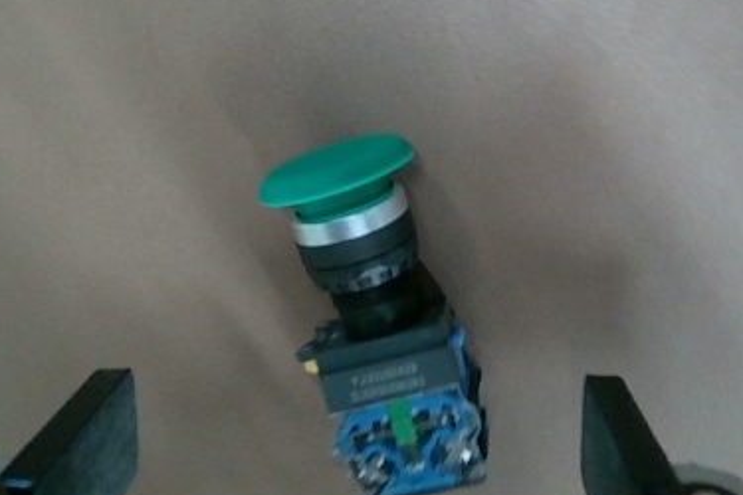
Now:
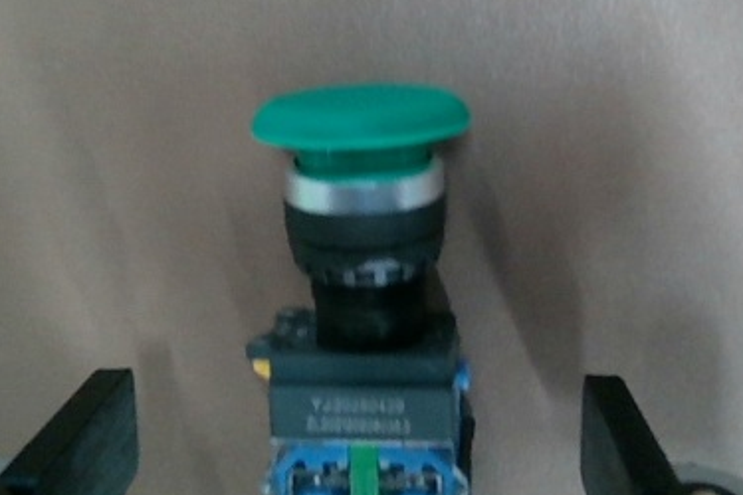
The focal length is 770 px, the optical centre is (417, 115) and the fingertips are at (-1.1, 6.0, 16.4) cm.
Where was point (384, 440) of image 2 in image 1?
[409, 394]
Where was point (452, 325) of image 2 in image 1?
[443, 303]
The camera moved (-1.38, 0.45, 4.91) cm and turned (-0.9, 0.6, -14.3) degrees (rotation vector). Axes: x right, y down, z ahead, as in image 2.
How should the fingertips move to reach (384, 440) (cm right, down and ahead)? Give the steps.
Match in image 1: (409, 394)
Lens distortion: small
Without the rotation = (409, 394) rotated by (0.9, -0.6, 14.3) degrees = (334, 369)
Parallax in y = 369 − 440 = -71 px
Pixels from centre = 369 − 115 = 254 px
Depth = (focal length × move down − pixels from centre × move ahead) ÷ parallax = (770 × 0.45 − 254 × 4.91) ÷ (-71) = (346.5 − 1247.14) ÷ (-71) = -900.64 ÷ (-71) = 12.7 cm
Right of the camera = (x − centre x) × depth ÷ focal length = (384 − 417) × 12.7 ÷ 770 = -0.5 cm
Down from the camera = (y − centre y) × depth ÷ focal length = (440 − 115) × 12.7 ÷ 770 = 5.4 cm
Offset = (right, down, depth) − fingertips = (-0.5, 5.4, 12.7) − (-1.1, 6.0, 16.4) = (0.6, -0.6, -3.7) cm
Would the fingertips close on that exact spot? maybe
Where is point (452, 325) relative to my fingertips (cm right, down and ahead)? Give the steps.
Match in image 1: (443, 303)
Lens distortion: small
Without the rotation = (443, 303) rotated by (0.9, -0.6, 14.3) degrees = (389, 290)
Parallax in x = 389 − 452 = -63 px
Pixels from centre = 389 − 417 = -28 px
Depth = (focal length × move right − pixels from centre × move ahead) ÷ parallax = (770 × (-1.38) − (-28) × 4.91) ÷ (-63) = (-1062.6 − (-137.48)) ÷ (-63) = -925.12 ÷ (-63) = 14.7 cm
Right of the camera = (x − centre x) × depth ÷ focal length = (452 − 417) × 14.7 ÷ 770 = 0.7 cm
Down from the camera = (y − centre y) × depth ÷ focal length = (325 − 115) × 14.7 ÷ 770 = 4.0 cm
Offset = (right, down, depth) − fingertips = (0.7, 4.0, 14.7) − (-1.1, 6.0, 16.4) = (1.8, -2.0, -1.7) cm
Would the fingertips close on that exact spot? no
